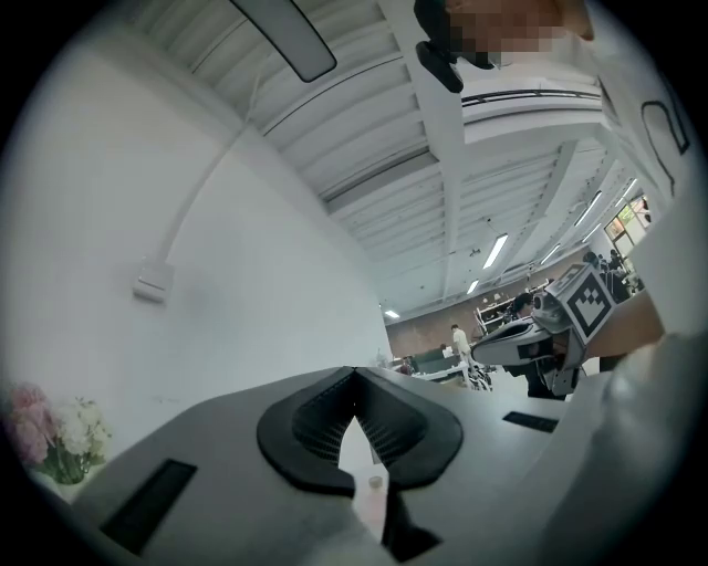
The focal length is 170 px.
What's the depth of the spot at pixel 291,223 in this frame, in cm? Leave out the unit.
97
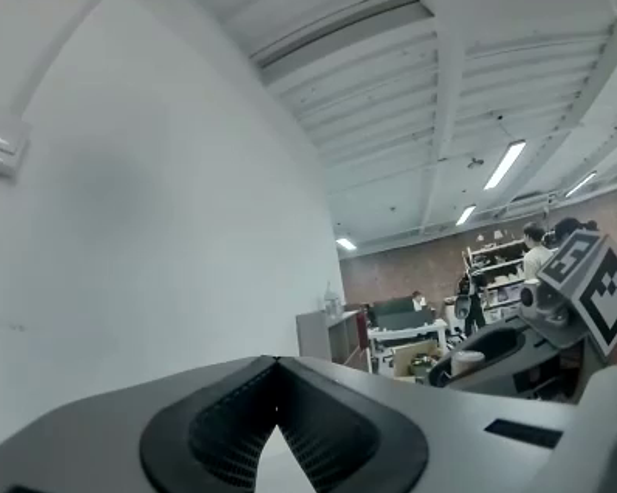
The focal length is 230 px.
What's the depth of the spot at pixel 475,165 in this frame, in cm? Leave out the unit.
248
